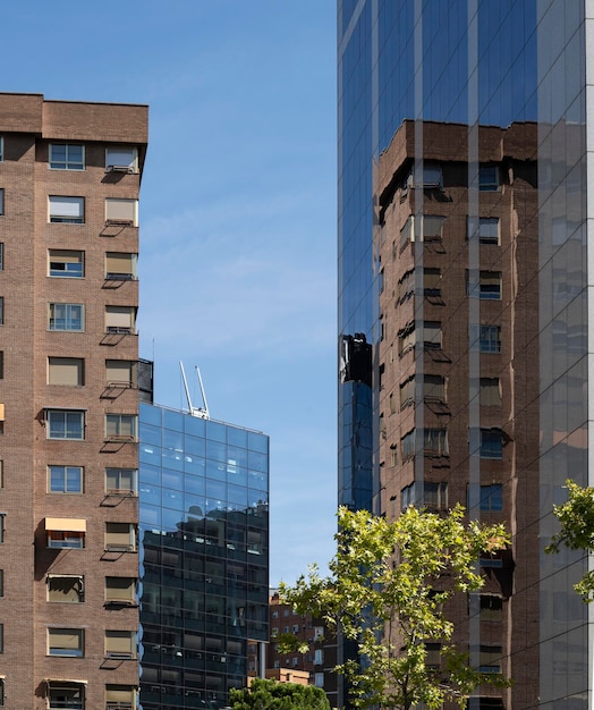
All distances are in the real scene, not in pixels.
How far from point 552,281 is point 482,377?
1193cm

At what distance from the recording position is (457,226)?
3088 inches

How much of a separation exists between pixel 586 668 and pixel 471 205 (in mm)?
26631

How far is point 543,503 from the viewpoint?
203 feet

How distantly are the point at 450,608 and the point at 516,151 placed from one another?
2154 centimetres

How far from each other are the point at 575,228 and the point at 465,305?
18.1 m

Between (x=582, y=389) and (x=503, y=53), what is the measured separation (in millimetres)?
18827

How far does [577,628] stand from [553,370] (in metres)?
9.84

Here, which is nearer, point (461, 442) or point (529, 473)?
point (529, 473)

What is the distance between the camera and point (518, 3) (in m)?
67.1

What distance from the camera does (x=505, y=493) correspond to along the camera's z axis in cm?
6806

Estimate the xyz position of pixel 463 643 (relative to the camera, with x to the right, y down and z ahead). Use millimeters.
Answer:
(7480, 12995, 73062)

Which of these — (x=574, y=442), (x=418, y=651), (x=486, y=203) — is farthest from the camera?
(x=486, y=203)

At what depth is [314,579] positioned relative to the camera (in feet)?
171

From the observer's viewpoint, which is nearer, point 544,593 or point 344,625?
point 344,625

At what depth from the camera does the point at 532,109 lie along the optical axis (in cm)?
6469

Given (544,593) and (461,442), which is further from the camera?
(461,442)

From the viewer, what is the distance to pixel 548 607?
60.6 metres

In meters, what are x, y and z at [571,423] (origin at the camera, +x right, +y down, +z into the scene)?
(9.81, 2.45, 57.91)

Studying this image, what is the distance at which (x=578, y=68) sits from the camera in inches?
2293

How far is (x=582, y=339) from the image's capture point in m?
57.3

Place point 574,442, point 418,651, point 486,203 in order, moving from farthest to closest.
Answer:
1. point 486,203
2. point 574,442
3. point 418,651

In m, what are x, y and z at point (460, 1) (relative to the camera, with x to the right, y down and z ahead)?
(7.89, -17.01, 78.12)
